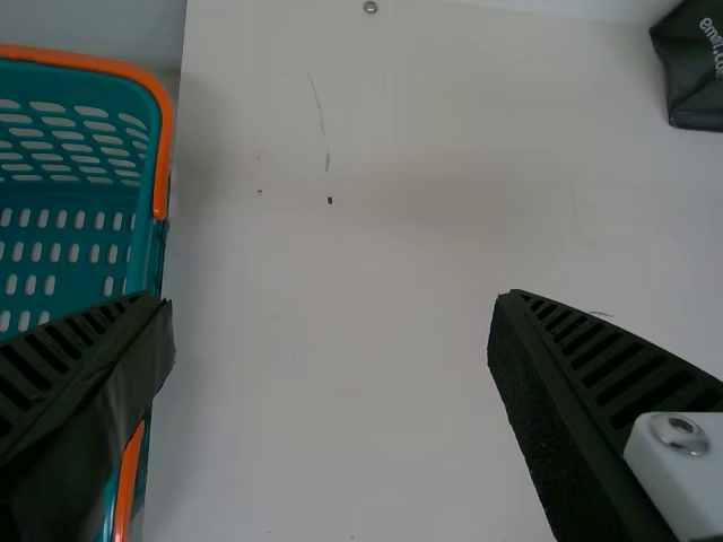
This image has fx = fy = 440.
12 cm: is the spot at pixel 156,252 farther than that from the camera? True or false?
True
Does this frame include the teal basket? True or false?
True
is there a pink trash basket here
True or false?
False
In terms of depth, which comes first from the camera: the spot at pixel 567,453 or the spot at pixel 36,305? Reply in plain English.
That would be the spot at pixel 567,453.
